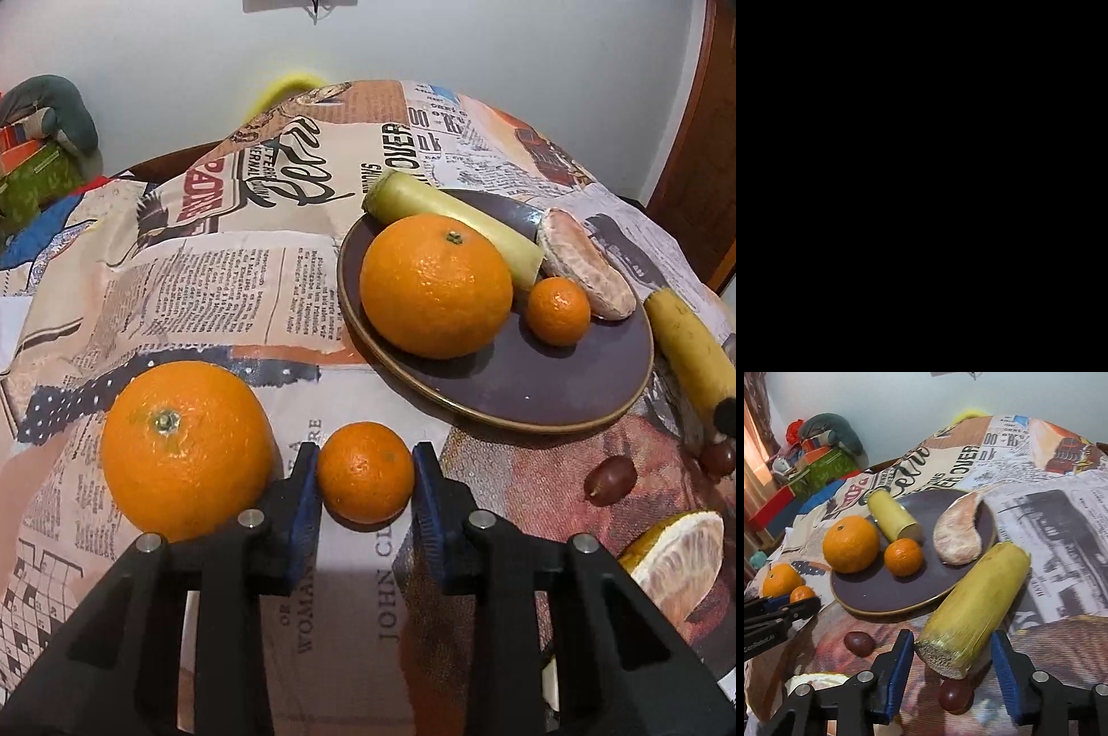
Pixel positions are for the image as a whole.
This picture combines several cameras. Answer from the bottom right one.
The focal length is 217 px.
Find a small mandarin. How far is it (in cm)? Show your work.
Location: (903, 556)
Edge pixels: (884, 561), (923, 554)
Span in pixels = √((923 − 884)² + (561 − 554)²) = 40 px
True span ≈ 3.8 cm
Distance from the camera = focal length × true span ÷ span in pixels = 217 × 3.8 ÷ 40 = 20.6 cm
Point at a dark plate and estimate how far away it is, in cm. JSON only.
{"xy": [887, 592], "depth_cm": 20.2}
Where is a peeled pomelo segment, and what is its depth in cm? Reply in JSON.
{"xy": [959, 535], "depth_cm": 19.4}
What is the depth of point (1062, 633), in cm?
13.6
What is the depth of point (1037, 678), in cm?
7.3
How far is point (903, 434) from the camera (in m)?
1.26
